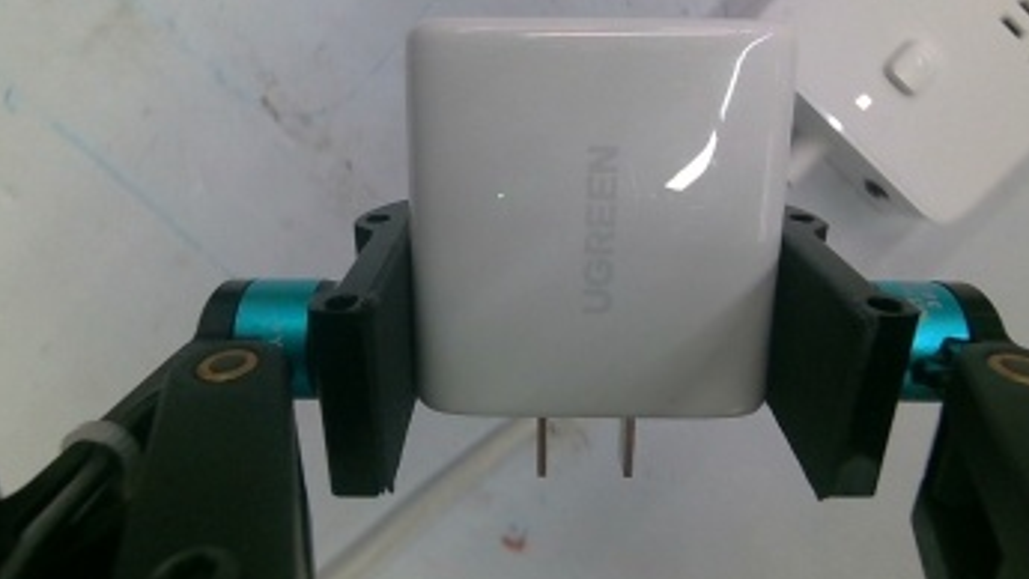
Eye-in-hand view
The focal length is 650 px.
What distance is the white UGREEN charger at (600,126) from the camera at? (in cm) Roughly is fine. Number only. 8
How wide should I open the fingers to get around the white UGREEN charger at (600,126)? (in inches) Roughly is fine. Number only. 2
